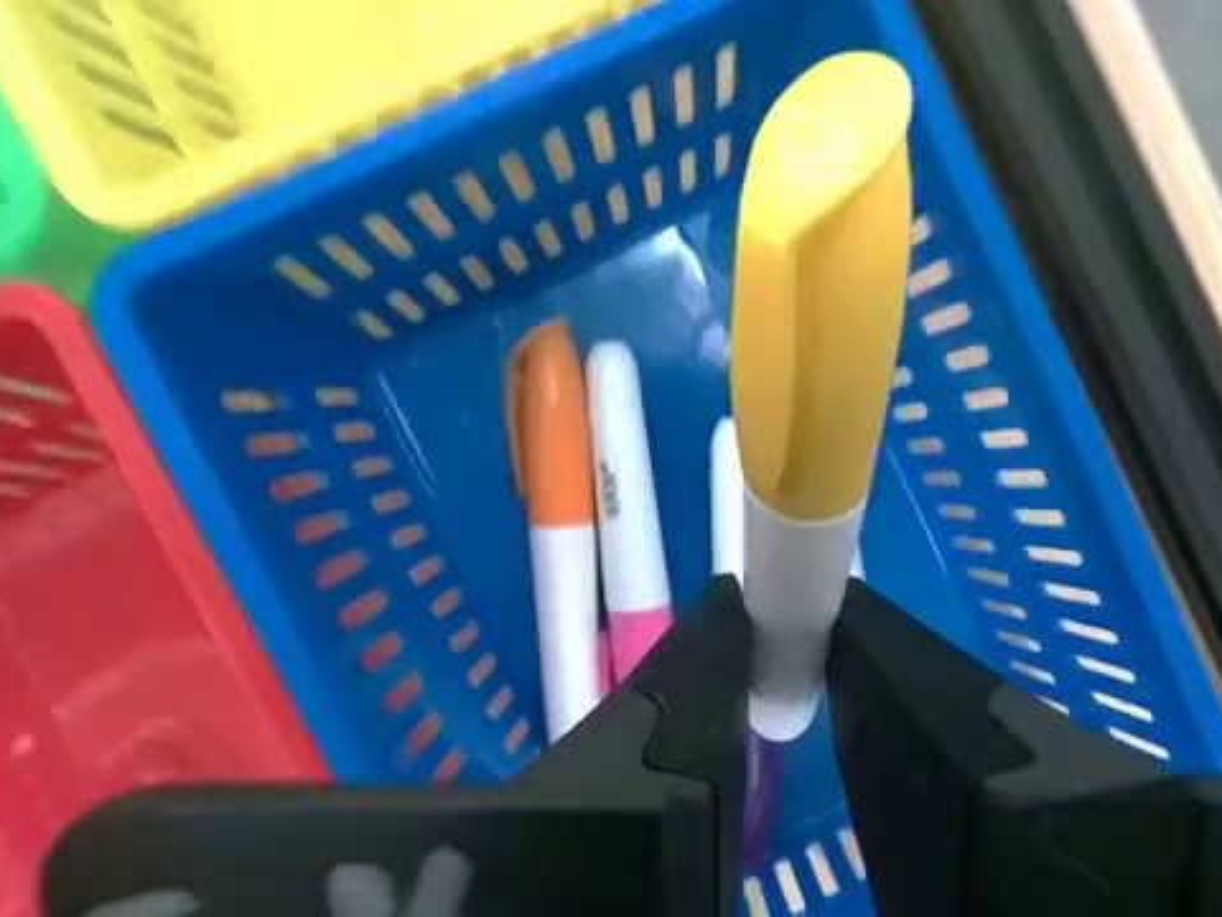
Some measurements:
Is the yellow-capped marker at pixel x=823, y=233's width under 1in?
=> Yes.
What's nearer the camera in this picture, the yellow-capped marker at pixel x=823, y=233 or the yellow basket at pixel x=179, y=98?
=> The yellow-capped marker.
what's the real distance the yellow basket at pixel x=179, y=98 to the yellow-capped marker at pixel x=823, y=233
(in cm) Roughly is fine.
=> Approx. 13cm.
